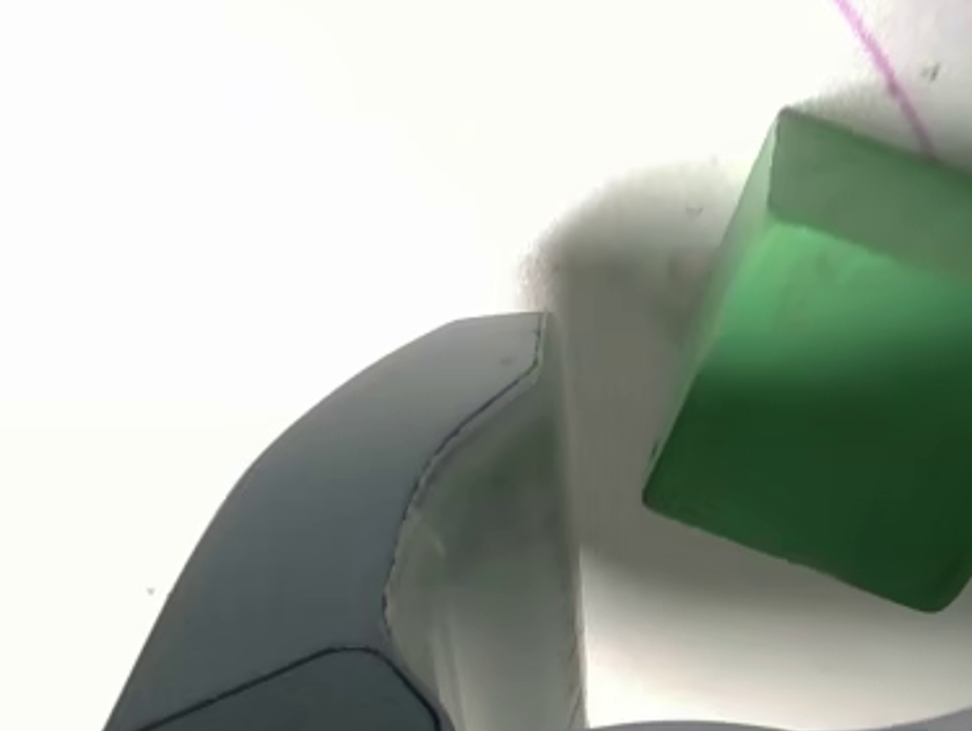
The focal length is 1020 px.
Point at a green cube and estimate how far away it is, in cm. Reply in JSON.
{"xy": [908, 339], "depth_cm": 10.6}
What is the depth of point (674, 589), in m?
0.180
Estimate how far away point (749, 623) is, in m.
0.179
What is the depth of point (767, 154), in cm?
12.5
